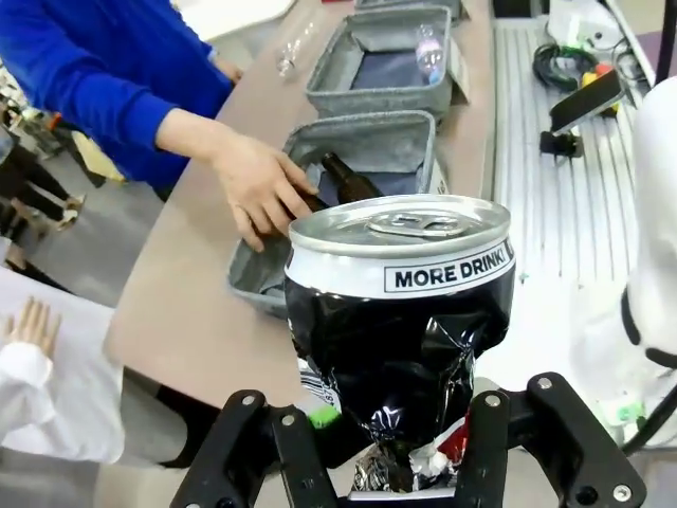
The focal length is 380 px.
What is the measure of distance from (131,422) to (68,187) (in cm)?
318.2

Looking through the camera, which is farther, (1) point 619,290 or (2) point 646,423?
(1) point 619,290

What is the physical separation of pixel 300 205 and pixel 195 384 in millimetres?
287

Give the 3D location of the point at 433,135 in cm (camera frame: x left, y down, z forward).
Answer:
(-11.5, -15.1, 44.3)

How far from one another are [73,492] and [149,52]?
2026mm

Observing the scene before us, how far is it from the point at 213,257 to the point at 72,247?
251.5cm

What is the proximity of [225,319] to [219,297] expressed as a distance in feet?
0.13

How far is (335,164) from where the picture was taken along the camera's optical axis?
1.721 feet

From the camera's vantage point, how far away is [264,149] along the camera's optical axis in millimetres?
455

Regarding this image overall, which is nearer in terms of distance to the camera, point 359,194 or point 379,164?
point 359,194

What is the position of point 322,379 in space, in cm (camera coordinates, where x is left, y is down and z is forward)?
(0.5, 3.4, 10.7)

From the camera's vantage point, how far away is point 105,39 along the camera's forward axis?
0.58m

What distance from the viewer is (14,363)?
1.111 feet

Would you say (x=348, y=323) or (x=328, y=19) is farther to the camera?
(x=328, y=19)

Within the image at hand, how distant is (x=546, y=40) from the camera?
75.3 cm

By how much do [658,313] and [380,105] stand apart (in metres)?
0.44

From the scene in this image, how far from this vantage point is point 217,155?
0.46 meters

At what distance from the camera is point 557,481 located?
8.4 cm

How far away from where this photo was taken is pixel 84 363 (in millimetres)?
552

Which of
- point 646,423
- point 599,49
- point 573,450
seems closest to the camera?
point 573,450

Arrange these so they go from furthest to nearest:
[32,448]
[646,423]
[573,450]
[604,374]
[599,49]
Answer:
[599,49] → [32,448] → [604,374] → [646,423] → [573,450]

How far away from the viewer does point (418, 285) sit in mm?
92

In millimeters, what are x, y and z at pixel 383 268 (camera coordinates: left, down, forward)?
(-11, 2, 93)
